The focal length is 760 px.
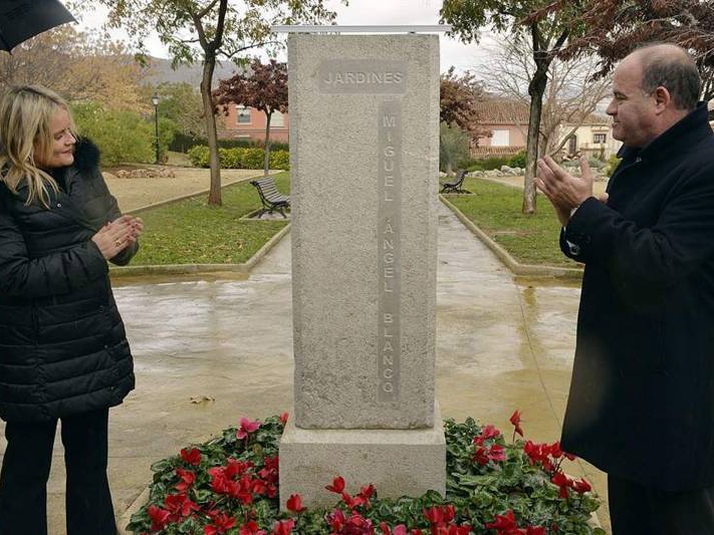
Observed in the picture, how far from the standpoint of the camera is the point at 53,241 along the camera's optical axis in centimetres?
279

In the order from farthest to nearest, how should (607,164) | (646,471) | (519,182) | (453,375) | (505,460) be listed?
(607,164) → (519,182) → (453,375) → (505,460) → (646,471)

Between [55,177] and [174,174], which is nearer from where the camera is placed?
[55,177]

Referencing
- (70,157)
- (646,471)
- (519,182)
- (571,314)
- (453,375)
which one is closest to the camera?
(646,471)

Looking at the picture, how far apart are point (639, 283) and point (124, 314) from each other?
22.1ft

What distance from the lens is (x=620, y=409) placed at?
247 cm

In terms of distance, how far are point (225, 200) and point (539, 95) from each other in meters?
9.98

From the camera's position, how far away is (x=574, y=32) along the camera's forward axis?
55.5 ft

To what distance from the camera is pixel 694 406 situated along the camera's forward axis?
2331 millimetres

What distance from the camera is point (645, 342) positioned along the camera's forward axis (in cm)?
238

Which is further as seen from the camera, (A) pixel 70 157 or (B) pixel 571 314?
(B) pixel 571 314

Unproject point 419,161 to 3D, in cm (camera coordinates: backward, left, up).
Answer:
(-290, -24, 41)

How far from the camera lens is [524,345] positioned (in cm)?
678

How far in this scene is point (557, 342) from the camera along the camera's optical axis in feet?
22.6

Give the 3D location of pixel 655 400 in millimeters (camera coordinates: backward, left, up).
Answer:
(-2367, -929, -416)

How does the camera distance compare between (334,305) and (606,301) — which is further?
(334,305)

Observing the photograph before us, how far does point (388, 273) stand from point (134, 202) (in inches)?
799

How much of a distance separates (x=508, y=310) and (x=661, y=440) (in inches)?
234

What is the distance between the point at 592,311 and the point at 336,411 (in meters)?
1.15

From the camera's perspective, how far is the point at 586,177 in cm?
244

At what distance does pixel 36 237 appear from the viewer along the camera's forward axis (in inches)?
109

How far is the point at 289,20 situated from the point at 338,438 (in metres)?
18.7

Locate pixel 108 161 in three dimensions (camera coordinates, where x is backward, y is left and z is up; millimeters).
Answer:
(-35648, 11592, 4975)
